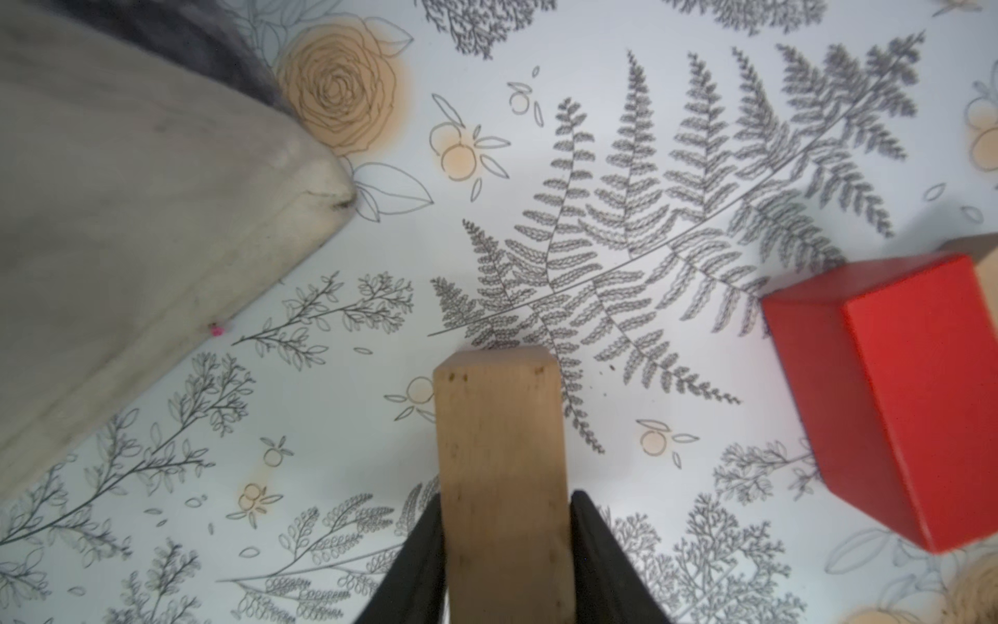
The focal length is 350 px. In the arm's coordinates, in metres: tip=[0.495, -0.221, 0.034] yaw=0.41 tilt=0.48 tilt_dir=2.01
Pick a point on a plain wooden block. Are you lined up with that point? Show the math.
Plain wooden block: pixel (502, 458)
Going straight down, the gripper lands at: (504, 507)
Gap right in the image ~ 0.000 m
Gap up in the image ~ 0.017 m
Image right, in the arm's axes = (cos(yaw), sin(yaw)) = (cos(0.41), sin(0.41)) = (0.917, 0.399)
Image up, in the arm's axes = (-sin(yaw), cos(yaw)) = (-0.399, 0.917)
Move = gap right * image right + gap up * image up = 0.000 * (0.917, 0.399) + 0.017 * (-0.399, 0.917) = (-0.007, 0.016) m
Goal = tip + move = (0.495, -0.221) + (-0.007, 0.016) = (0.488, -0.205) m
Distance to move = sqrt((-0.007)**2 + 0.016**2) = 0.017 m
Lined up (within 0.02 m)? 0.017 < 0.02, so yes
